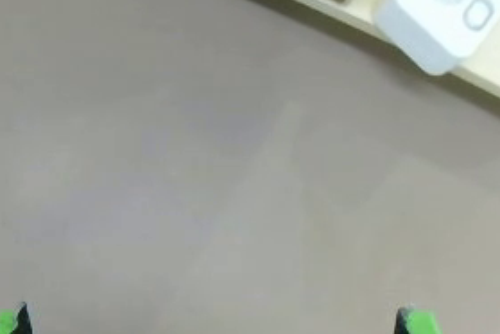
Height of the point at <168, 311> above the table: 0.0 inches
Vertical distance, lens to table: 17.8 inches
